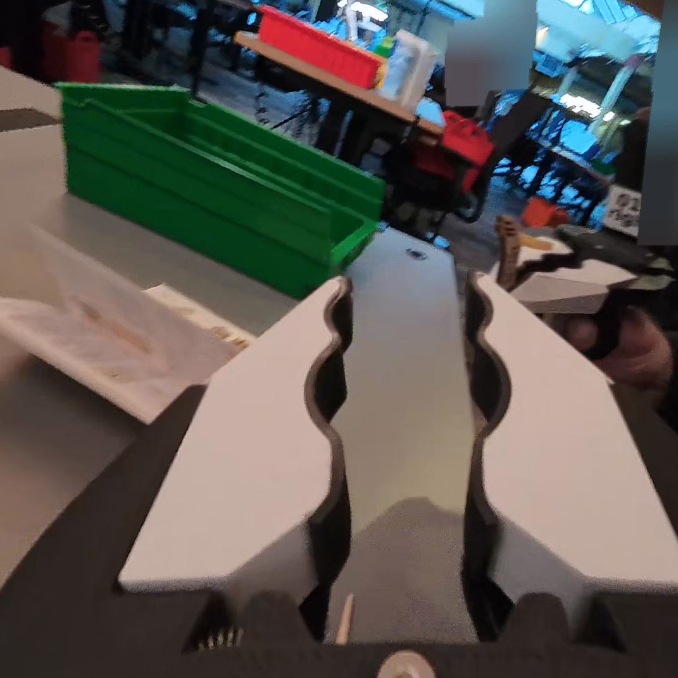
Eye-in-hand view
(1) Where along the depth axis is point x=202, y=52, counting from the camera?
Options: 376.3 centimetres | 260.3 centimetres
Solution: 376.3 centimetres
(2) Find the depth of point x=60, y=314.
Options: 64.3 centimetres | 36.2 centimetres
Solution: 36.2 centimetres
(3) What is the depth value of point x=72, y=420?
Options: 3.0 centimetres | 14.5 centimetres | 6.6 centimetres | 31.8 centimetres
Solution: 31.8 centimetres
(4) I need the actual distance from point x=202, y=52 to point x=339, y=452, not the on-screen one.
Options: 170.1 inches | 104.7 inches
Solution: 170.1 inches
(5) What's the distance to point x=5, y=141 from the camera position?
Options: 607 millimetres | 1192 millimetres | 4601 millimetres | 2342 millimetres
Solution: 607 millimetres
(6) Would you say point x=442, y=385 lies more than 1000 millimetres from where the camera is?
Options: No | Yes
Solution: No
